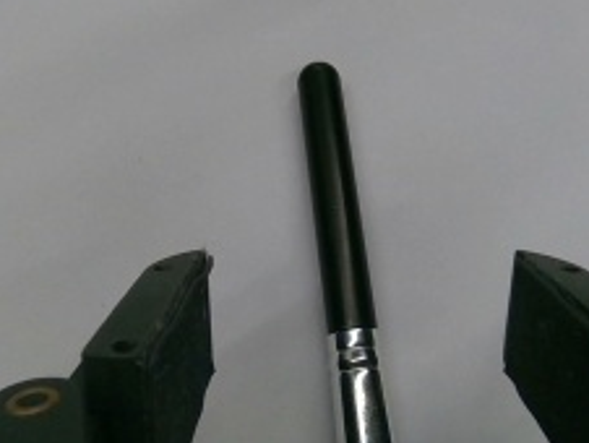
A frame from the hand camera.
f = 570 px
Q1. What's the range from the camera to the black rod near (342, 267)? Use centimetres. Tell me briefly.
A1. Looks like 13.8 centimetres.

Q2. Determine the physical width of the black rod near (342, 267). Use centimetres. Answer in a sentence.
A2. My estimate is 1.1 centimetres.

